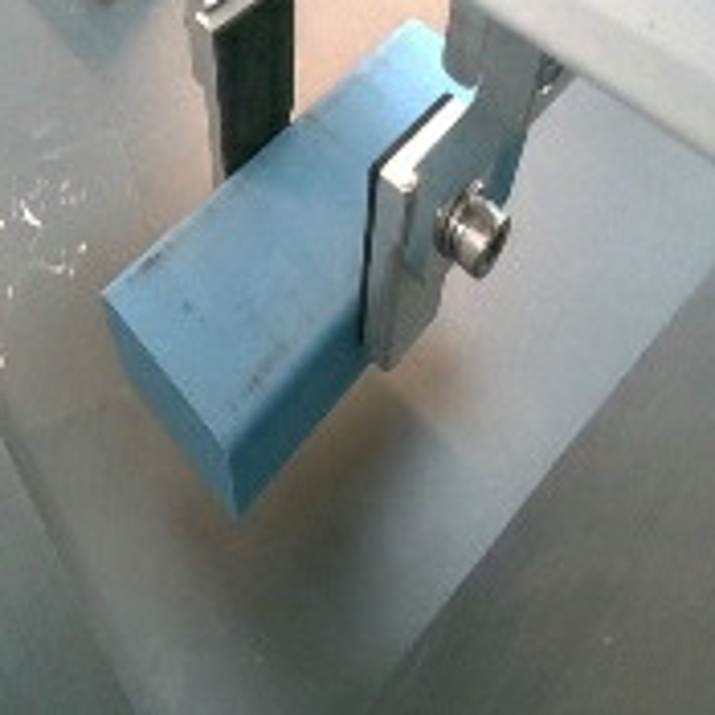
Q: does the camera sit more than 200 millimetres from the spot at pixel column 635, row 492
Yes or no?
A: no
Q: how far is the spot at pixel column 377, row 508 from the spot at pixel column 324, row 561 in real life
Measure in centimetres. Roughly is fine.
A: About 2 centimetres.
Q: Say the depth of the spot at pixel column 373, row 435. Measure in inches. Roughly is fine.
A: 7 inches, roughly.
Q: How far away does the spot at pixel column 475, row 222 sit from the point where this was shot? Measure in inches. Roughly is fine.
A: 4 inches or so.
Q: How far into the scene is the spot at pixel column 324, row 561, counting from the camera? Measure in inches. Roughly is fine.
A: Approximately 7 inches.
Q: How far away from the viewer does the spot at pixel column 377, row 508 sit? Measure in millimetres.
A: Its depth is about 179 millimetres.
